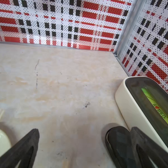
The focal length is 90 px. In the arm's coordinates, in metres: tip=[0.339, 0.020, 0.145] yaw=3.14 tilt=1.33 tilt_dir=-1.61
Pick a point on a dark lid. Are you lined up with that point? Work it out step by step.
Dark lid: at (166, 116)
Going straight down, the gripper lands at: (74, 167)
Error right in the picture ≈ 0.202 m
Error up in the picture ≈ 0.081 m
Picture right, in the arm's axes = (cos(yaw), sin(yaw)) = (cos(3.14), sin(3.14)) = (-1.000, 0.002)
Picture up, in the arm's axes = (-sin(yaw), cos(yaw)) = (-0.002, -1.000)
Move = error right * picture right + error up * picture up = 0.202 * (-1.000, 0.002) + 0.081 * (-0.002, -1.000) = (-0.202, -0.081) m
New position = tip + move = (0.339, 0.020) + (-0.202, -0.081) = (0.137, -0.061) m
Distance to move = sqrt((-0.202)^2 + (-0.081)^2) = 0.218 m
Lined up (within 0.02 m)? 0.218 >= 0.02, so no
